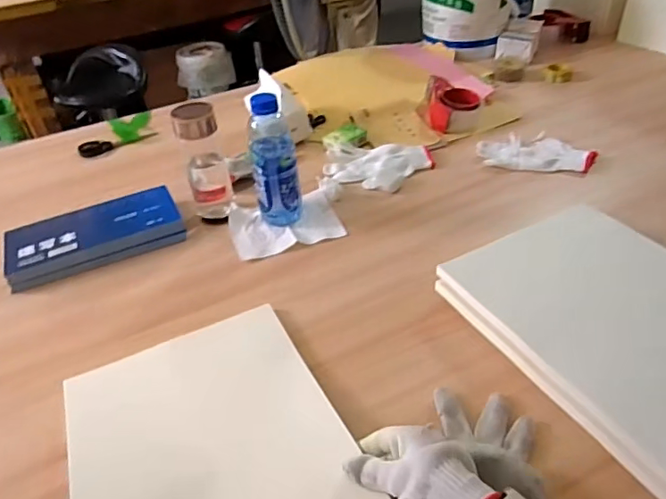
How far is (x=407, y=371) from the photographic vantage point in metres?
0.609

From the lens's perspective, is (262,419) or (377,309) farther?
(377,309)

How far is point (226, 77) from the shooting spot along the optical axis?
8.593 feet

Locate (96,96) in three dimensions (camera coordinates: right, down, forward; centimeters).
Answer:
(-90.0, -58.2, 200.8)

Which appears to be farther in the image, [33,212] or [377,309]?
[33,212]

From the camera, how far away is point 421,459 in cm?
43.1

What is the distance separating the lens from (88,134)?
112.2cm

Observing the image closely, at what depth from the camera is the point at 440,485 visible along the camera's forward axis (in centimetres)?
41.6

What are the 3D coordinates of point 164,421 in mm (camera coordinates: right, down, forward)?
(-180, 185, 559)

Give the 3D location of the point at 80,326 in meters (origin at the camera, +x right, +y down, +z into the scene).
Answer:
(-0.352, 0.107, 0.730)

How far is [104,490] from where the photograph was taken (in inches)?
19.20

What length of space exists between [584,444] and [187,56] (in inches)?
98.74

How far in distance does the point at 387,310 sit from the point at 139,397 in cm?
31.5

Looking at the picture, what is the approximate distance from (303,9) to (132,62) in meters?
0.915

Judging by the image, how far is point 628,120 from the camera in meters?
1.080

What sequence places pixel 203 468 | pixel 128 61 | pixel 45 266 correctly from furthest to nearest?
pixel 128 61 > pixel 45 266 > pixel 203 468

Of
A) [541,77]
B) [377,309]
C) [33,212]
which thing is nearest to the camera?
[377,309]

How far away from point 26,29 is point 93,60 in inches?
16.17

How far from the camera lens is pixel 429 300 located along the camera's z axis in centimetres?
68.3

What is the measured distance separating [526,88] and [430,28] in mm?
319

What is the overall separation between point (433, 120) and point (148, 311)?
2.189 ft

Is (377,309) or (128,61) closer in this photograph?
(377,309)

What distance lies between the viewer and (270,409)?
22.41 inches
